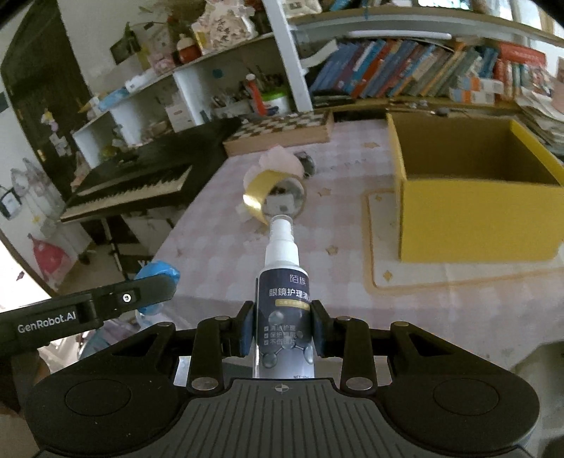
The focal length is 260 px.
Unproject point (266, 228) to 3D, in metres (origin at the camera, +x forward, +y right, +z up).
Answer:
(0.414, -0.027, 0.023)

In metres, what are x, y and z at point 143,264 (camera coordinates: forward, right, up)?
(1.136, -0.674, -0.101)

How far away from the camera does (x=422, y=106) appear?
519mm

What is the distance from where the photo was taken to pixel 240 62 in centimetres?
83.8

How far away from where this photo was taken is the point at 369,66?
0.607 metres

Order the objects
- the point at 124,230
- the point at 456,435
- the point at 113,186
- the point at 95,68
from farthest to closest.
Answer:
the point at 124,230
the point at 95,68
the point at 113,186
the point at 456,435

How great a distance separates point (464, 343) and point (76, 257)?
9.082 ft

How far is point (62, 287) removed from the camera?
1.758 meters

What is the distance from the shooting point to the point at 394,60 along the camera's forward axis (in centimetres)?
57.1

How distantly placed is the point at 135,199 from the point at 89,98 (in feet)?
3.453

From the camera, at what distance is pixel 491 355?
0.185 meters

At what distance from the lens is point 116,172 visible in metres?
0.869

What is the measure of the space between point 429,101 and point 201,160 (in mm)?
672

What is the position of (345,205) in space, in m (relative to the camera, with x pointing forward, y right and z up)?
(0.404, 0.097, 0.061)

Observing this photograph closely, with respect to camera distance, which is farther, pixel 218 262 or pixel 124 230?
pixel 124 230

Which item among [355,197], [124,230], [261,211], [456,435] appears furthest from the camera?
[124,230]

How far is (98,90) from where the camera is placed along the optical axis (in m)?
0.985

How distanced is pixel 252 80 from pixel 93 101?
82.3 cm

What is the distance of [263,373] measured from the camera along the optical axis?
0.351ft

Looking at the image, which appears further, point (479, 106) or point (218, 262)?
point (479, 106)

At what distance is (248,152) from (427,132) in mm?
452

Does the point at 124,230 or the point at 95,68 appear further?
the point at 124,230

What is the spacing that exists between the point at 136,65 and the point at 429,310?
1.324 meters
